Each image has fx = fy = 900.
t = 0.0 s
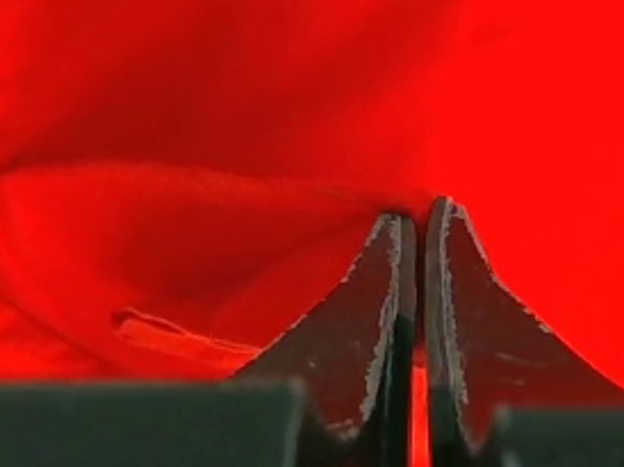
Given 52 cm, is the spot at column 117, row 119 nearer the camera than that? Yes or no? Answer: yes
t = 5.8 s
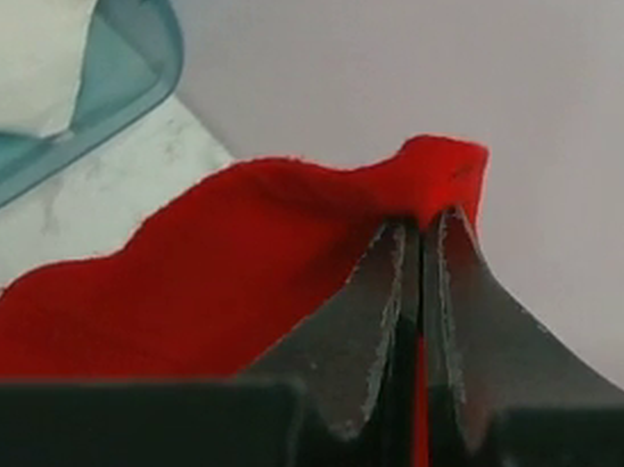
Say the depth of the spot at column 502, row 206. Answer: 75.5 cm
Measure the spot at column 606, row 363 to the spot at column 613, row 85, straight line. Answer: 30.7 cm
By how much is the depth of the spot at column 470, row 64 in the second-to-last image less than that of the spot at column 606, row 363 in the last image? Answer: 50.8 cm
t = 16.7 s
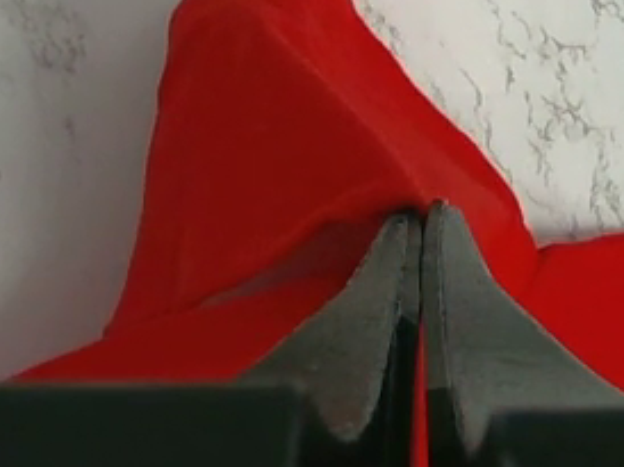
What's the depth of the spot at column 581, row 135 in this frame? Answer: 33.4 cm
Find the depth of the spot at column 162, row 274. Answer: 25.4 cm
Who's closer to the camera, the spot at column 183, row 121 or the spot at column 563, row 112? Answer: the spot at column 183, row 121
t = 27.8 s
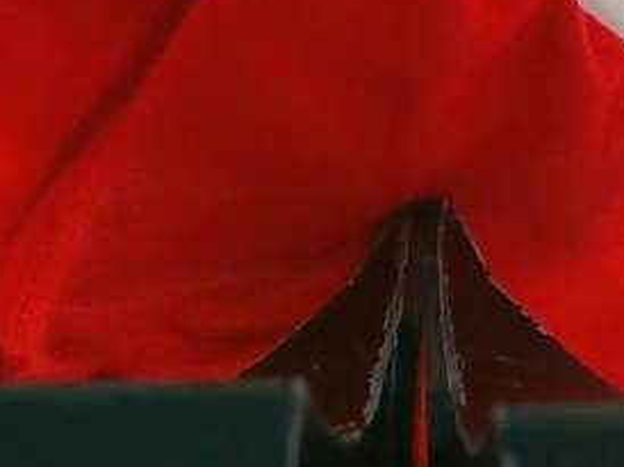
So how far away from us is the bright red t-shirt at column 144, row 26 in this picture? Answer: 10.8 cm
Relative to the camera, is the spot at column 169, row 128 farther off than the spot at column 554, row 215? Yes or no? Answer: no
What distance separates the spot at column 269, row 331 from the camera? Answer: 14.8 cm
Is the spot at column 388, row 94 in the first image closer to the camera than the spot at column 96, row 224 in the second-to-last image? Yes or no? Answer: no
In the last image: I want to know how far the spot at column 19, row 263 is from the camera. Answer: 12.6 cm
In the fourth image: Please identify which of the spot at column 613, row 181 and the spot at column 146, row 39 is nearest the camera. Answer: the spot at column 146, row 39
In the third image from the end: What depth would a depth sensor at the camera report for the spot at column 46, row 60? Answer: 69.4 cm
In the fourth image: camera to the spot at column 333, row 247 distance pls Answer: 13.8 cm
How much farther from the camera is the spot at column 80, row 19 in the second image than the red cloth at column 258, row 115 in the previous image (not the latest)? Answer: 48.5 cm
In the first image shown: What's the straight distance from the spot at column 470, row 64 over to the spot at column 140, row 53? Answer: 12.0 cm
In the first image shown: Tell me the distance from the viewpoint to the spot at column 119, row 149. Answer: 28.8 cm
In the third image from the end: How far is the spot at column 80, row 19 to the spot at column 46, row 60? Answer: 4.8 cm
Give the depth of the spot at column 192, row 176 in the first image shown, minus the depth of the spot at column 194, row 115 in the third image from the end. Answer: -53.9 cm
